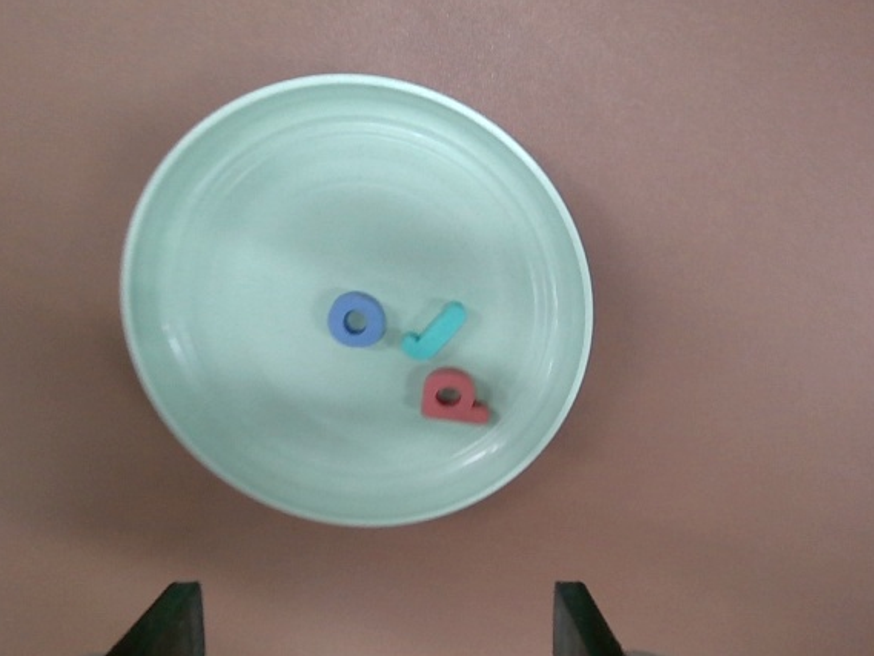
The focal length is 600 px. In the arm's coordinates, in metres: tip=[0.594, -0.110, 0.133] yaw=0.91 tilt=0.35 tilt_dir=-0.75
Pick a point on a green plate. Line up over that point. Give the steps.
Green plate: pixel (323, 186)
Spot straight below the gripper: (404, 384)
Gap right in the image ≈ -0.032 m
Gap up in the image ≈ 0.092 m
Image right, in the arm's axes = (cos(yaw), sin(yaw)) = (cos(0.91), sin(0.91)) = (0.614, 0.790)
Image up, in the arm's axes = (-sin(yaw), cos(yaw)) = (-0.790, 0.614)
Move = gap right × image right + gap up × image up = -0.032 × (0.614, 0.790) + 0.092 × (-0.790, 0.614) = (-0.092, 0.031) m
Target = tip + move = (0.594, -0.110) + (-0.092, 0.031) = (0.502, -0.079) m
Distance to move = √((-0.092)² + 0.031²) = 0.097 m
Lined up to begin with (within 0.02 m)? 0.097 ≥ 0.02, so no
